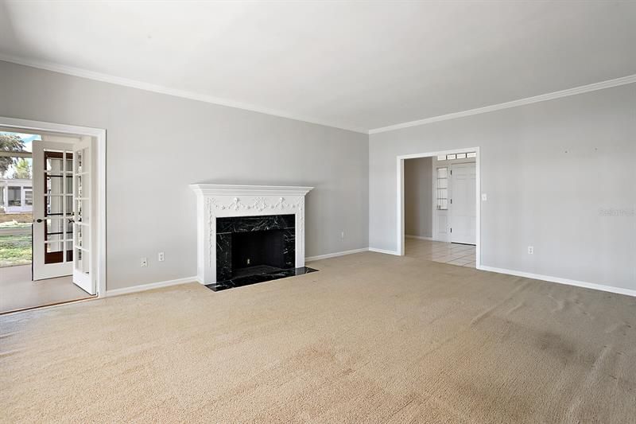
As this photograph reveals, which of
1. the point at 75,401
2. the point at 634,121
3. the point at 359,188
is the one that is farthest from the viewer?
the point at 359,188

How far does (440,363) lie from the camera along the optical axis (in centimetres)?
227

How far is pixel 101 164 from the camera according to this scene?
12.3ft

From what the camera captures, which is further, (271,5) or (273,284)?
(273,284)

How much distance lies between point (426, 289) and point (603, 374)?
2013mm

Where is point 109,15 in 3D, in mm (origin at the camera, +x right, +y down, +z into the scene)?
(-1667, -1568, 2521)

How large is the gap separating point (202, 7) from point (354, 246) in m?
5.12

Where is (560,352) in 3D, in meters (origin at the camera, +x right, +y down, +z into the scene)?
(1.87, 1.08, 2.43)

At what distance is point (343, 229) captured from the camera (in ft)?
21.2

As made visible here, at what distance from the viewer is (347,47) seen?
9.99 feet

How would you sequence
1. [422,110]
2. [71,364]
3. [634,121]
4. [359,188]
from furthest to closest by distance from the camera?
[359,188], [422,110], [634,121], [71,364]

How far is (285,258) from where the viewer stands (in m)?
5.28

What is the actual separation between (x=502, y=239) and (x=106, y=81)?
589 centimetres

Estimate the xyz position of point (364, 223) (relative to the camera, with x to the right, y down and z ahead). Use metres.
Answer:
(1.01, 0.24, 6.88)

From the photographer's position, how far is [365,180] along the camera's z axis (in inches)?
270

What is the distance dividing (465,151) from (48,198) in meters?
6.60

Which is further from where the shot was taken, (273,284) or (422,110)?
(422,110)

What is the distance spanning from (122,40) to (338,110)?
10.5ft

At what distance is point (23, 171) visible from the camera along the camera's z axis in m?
7.49

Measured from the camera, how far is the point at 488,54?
319 centimetres

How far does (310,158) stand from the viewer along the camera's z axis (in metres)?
5.89

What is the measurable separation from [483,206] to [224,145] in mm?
4234
